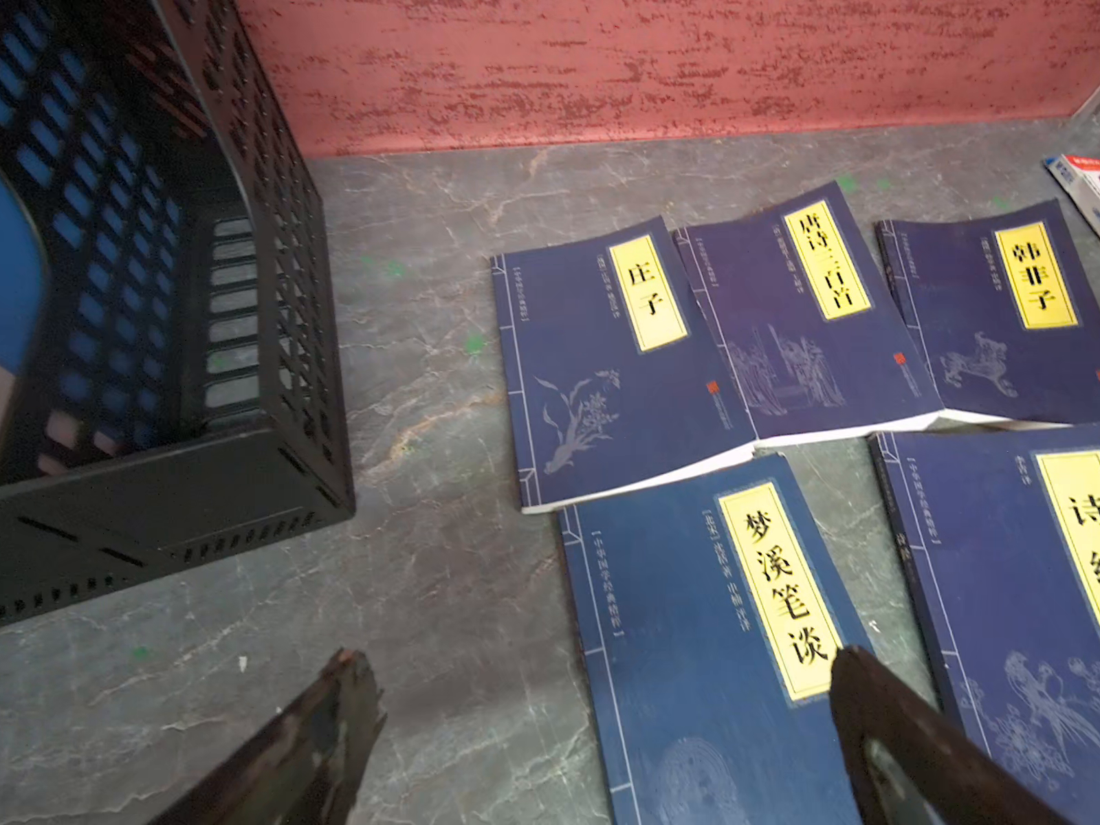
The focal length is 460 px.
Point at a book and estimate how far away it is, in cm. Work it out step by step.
Position in the image: (716, 614)
Opposite edges: (589, 680), (863, 630)
Size in the image = √((863 - 589)² + (680 - 630)²) = 279 px
Real size ≈ 12.8 cm
Distance from the camera = focal length · real size / size in the image = 460 · 12.8 / 279 = 21.1 cm
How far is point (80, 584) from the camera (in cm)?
20.3
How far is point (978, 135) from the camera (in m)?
0.509
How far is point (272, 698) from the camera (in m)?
0.204
